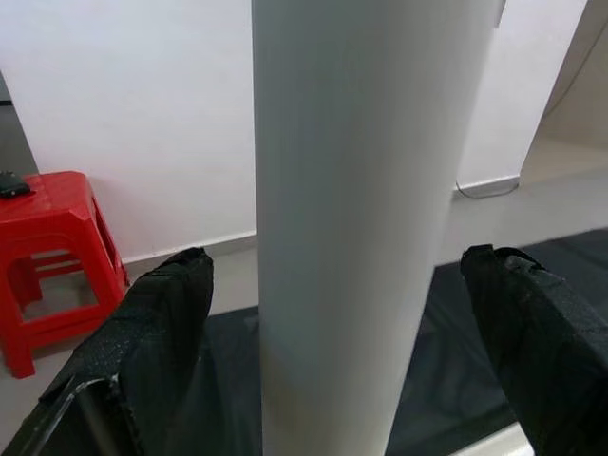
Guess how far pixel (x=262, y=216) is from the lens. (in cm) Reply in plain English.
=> Around 8.9 cm.
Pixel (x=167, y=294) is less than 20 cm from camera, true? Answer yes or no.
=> Yes
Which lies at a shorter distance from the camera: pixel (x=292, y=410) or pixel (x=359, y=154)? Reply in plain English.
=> The nearer one is pixel (x=359, y=154).
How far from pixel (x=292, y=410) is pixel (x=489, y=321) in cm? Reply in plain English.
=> Best guess: 5.4 cm.
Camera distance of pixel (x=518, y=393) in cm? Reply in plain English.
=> Approximately 7.6 cm.
